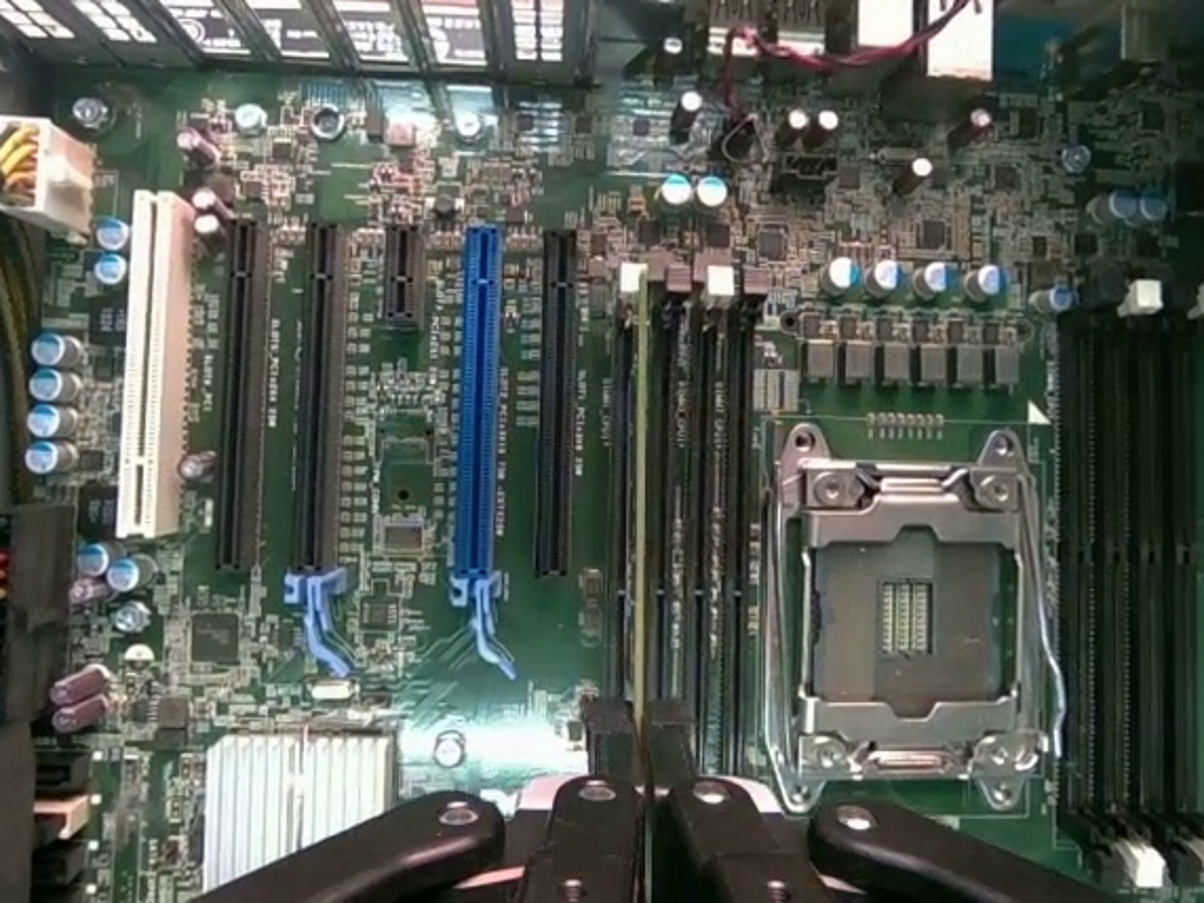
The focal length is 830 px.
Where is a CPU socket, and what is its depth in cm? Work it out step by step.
Location: (911, 596)
Edges: (909, 464), (913, 778)
Size in the image = sqrt((913 - 909)^2 + (778 - 464)^2) = 314 px
Real size: about 8.4 cm
Depth = focal length * real size / size in the image = 830 * 8.4 / 314 = 22.2 cm
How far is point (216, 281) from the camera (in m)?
0.22
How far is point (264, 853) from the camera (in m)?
0.20
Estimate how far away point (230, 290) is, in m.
0.21
